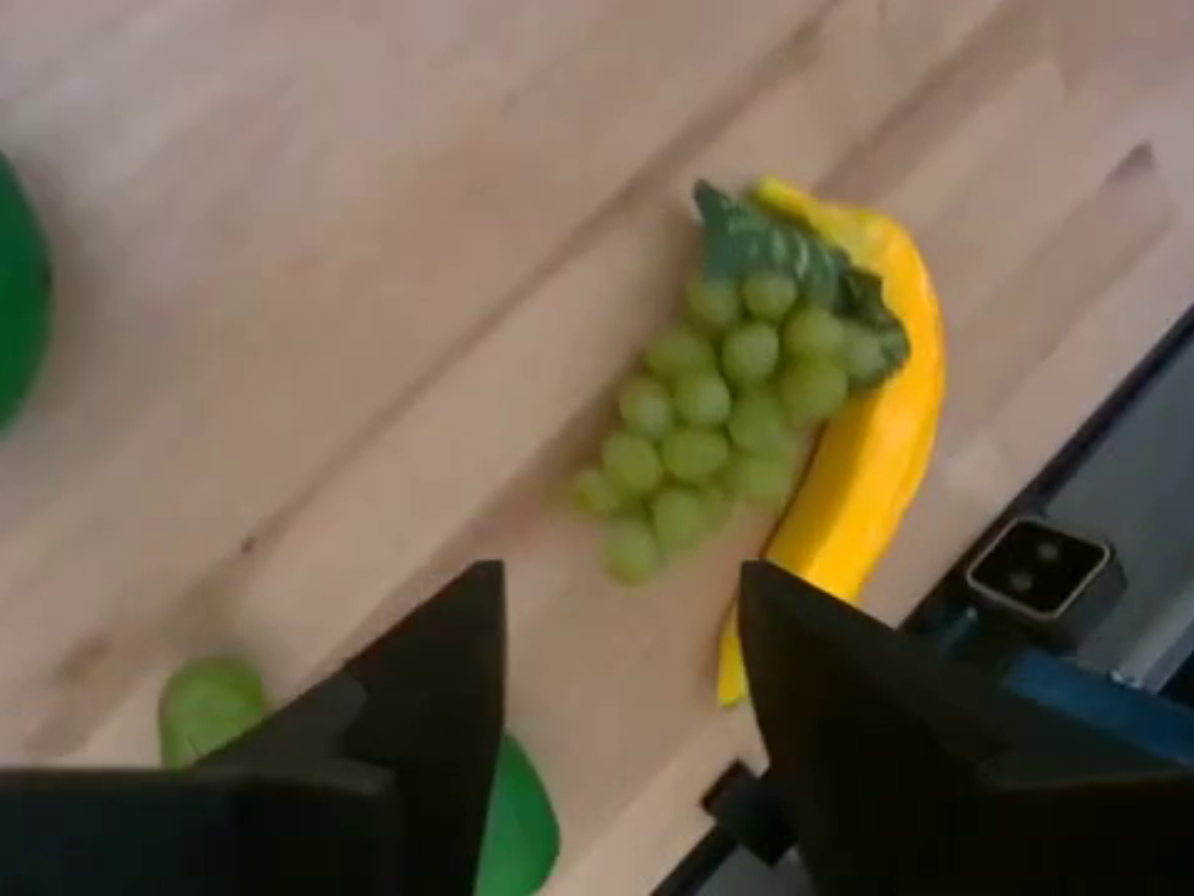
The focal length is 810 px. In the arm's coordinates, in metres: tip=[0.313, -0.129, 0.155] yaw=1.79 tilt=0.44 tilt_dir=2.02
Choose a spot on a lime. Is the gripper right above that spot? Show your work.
Lime: pixel (210, 710)
Going straight down, the gripper lands at: (367, 404)
Gap right in the picture ≈ -0.055 m
Gap up in the picture ≈ -0.077 m
Picture right, in the arm's axes = (cos(yaw), sin(yaw)) = (cos(1.79), sin(1.79)) = (-0.217, 0.976)
Picture up, in the arm's axes = (-sin(yaw), cos(yaw)) = (-0.976, -0.217)
Move = gap right × picture right + gap up × picture up = -0.055 × (-0.217, 0.976) + (-0.077) × (-0.976, -0.217) = (0.087, -0.037) m
New position = tip + move = (0.313, -0.129) + (0.087, -0.037) = (0.400, -0.166) m
Length of the move = √(0.087² + (-0.037)²) = 0.095 m
Lined up (within 0.02 m)? 0.095 ≥ 0.02, so no
